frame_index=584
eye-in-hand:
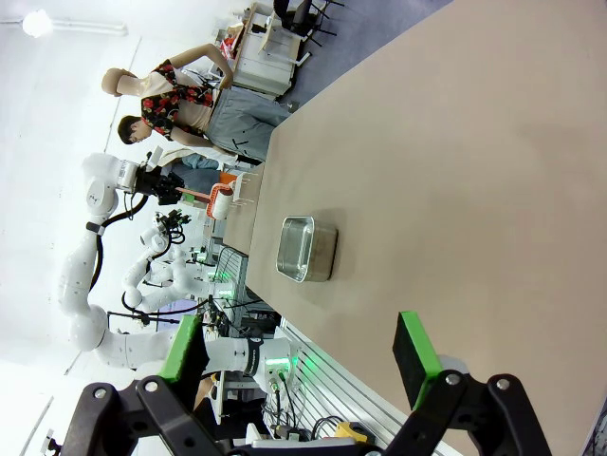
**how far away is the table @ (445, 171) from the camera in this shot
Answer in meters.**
about 0.41 m

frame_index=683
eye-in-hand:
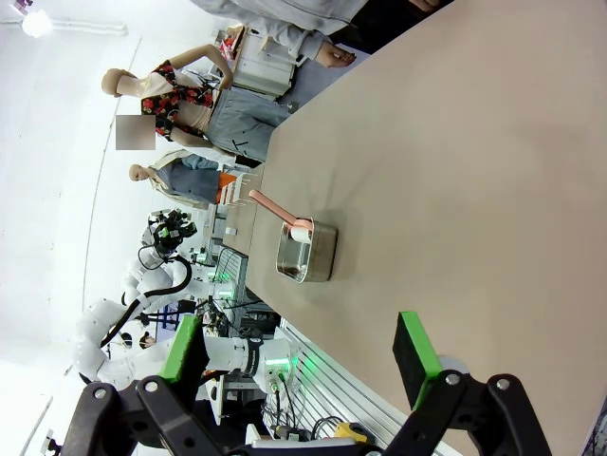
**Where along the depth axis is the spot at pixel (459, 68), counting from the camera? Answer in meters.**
about 0.40 m

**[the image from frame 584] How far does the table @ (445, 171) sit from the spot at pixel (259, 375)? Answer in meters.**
about 0.91 m

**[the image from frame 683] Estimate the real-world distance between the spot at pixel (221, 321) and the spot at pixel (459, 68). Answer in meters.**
about 2.22 m

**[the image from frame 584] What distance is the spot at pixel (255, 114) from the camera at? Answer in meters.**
about 1.65 m

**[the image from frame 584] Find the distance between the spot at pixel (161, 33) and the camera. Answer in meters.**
about 3.89 m

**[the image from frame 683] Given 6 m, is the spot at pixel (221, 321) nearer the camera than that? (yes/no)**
yes

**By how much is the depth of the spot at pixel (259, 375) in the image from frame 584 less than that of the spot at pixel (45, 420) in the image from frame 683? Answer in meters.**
1.44 m

